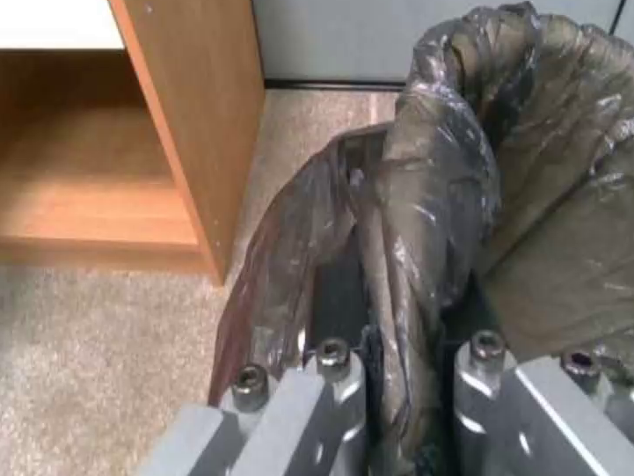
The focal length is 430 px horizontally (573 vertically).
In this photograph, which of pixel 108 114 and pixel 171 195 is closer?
pixel 171 195

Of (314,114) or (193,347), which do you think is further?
(314,114)

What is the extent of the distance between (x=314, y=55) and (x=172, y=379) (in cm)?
43.0

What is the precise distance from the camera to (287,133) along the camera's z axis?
0.714 m

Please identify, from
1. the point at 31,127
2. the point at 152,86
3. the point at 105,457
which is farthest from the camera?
the point at 31,127

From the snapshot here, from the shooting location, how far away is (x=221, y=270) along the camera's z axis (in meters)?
0.582

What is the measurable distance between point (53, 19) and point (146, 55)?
0.224 feet

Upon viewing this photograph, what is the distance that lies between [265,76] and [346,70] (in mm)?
141

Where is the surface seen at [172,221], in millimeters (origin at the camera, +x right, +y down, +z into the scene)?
(-186, -16, 576)

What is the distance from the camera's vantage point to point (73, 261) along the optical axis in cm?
62.2

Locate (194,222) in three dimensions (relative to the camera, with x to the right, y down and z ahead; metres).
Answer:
(-0.140, -0.013, 0.513)

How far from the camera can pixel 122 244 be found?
57.1cm

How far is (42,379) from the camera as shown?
1.820 feet

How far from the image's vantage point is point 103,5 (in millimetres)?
339

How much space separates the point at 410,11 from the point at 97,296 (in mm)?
536

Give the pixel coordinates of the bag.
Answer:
(597, 208)

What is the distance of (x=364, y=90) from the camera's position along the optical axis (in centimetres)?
74.5

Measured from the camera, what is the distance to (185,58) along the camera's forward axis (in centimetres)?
45.6
